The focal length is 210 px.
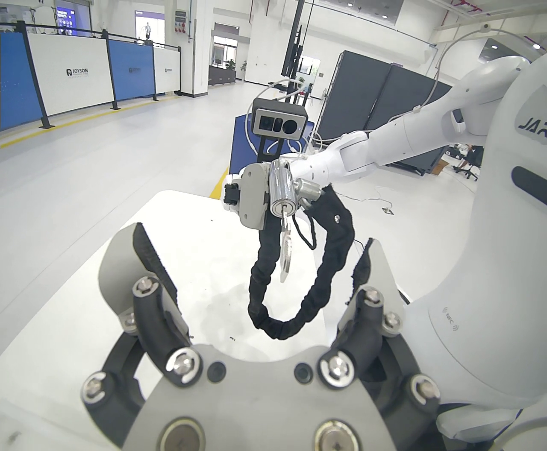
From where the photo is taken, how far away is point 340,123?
3535 millimetres

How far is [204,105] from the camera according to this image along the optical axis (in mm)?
4996

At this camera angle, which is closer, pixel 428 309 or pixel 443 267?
pixel 428 309

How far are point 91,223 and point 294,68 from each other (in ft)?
8.232

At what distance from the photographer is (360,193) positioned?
266.9 cm

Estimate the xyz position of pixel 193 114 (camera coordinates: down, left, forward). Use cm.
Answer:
(-236.2, 139.8, 415.6)

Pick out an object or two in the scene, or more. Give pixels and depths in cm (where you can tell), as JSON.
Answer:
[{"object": "lock", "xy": [280, 193], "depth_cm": 14.3}, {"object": "silver key", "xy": [286, 250]}]

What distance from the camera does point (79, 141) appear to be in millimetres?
2370

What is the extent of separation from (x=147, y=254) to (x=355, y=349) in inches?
3.42

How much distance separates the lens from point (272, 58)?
5.921m

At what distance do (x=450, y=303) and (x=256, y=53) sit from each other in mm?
7770

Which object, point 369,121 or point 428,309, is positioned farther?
point 369,121

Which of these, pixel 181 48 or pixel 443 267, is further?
pixel 181 48

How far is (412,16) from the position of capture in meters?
4.901

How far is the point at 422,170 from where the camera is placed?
3.906 meters

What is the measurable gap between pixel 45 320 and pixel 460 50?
8.698m

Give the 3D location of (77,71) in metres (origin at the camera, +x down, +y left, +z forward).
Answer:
(-2.302, 2.689, 2.701)

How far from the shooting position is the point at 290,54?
2.016 m
